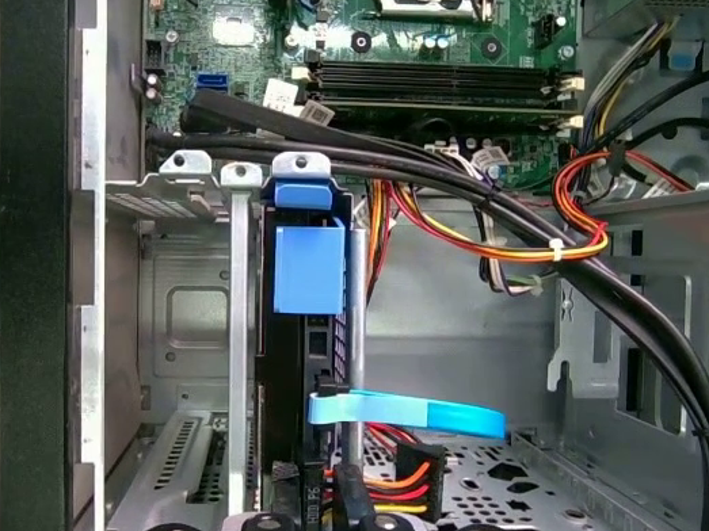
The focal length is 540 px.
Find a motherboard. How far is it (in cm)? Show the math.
Location: (423, 45)
Edge pixels: (145, 65), (575, 65)
Size in the image = 575 - 145 = 430 px
Actual size ≈ 24.2 cm
Depth = focal length × actual size / size in the image = 540 × 24.2 / 430 = 30.4 cm
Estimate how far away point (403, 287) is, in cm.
32.1
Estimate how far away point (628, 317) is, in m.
0.214
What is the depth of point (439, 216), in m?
0.323
